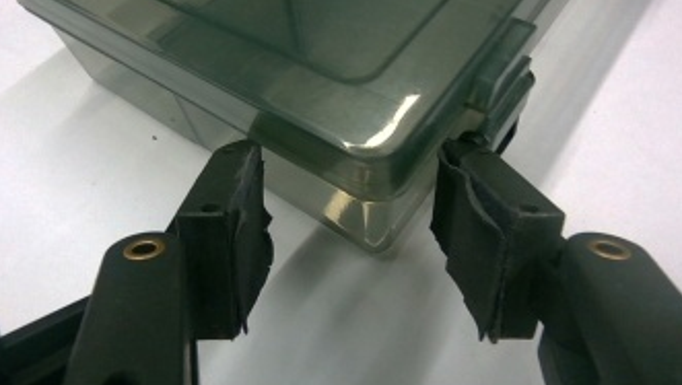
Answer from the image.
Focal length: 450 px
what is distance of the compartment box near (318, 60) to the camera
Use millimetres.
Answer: The camera is 84 millimetres from the compartment box near (318, 60).
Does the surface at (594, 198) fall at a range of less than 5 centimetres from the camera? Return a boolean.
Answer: False
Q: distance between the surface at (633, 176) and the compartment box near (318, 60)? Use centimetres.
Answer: About 9.3 centimetres.
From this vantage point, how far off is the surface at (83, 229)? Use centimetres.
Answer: Close to 12.6 centimetres.
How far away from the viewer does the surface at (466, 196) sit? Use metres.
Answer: Around 0.078 metres.
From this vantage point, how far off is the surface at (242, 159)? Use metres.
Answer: 0.082 metres or so.
